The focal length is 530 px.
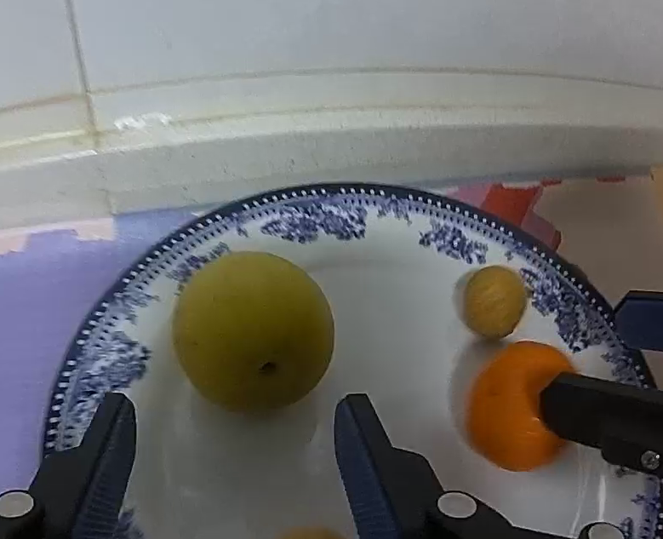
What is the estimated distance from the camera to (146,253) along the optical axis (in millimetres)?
193

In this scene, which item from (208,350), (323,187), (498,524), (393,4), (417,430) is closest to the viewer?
(498,524)

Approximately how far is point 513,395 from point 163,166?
0.157 meters

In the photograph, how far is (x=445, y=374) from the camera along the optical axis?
0.186 m

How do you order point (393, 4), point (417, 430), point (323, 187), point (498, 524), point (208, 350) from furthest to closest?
point (323, 187)
point (393, 4)
point (417, 430)
point (208, 350)
point (498, 524)

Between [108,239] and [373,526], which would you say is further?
[108,239]

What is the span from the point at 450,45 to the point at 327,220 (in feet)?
0.317

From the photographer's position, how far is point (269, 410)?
0.513ft

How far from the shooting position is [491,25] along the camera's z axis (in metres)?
0.211

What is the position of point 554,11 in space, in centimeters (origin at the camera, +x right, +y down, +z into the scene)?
(11.1, -12.0, 21.1)

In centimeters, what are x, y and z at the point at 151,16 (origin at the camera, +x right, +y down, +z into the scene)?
(-6.3, -9.5, 16.9)

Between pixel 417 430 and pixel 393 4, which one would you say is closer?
pixel 417 430

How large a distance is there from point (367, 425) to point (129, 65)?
159 millimetres

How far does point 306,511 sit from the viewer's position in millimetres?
147

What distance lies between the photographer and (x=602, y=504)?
150 mm

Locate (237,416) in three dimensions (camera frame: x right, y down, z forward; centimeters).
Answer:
(-2.9, 4.8, 16.3)

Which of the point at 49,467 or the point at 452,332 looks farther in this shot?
the point at 452,332

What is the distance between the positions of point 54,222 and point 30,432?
0.096m

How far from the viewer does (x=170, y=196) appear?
0.214m

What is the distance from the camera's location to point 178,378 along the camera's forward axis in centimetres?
16.7

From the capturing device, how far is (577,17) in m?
0.216

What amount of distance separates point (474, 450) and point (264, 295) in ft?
0.294

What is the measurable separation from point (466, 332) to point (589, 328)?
54 millimetres
